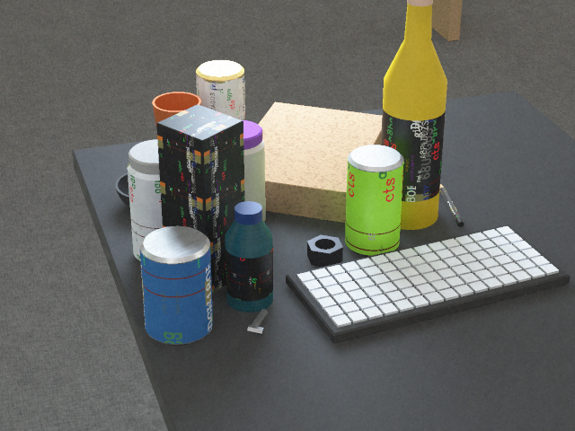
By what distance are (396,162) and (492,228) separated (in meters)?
0.169

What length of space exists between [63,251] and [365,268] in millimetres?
1699

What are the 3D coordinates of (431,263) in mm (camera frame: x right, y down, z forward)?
(168, 56, 1414)

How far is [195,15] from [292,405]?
3346 mm

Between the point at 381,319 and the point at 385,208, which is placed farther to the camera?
the point at 385,208

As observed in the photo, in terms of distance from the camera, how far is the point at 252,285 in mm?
1339

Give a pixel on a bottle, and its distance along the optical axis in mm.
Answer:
(416, 117), 1439 mm

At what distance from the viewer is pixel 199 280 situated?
126.8cm

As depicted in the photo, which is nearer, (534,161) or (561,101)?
(534,161)

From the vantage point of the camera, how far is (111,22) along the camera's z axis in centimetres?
434.8

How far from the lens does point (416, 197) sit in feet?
4.898

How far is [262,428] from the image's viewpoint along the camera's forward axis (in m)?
1.182

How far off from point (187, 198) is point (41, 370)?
1.330m

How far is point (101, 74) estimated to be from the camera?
155.22 inches

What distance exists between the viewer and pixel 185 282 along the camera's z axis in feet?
4.132

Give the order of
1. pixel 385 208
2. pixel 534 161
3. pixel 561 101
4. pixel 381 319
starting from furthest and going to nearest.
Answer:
pixel 561 101 > pixel 534 161 > pixel 385 208 > pixel 381 319

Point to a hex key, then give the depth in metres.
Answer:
[257,322], 1.326 metres

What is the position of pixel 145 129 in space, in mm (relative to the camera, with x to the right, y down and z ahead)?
(-420, -253, 3579)

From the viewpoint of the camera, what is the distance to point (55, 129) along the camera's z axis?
11.742ft
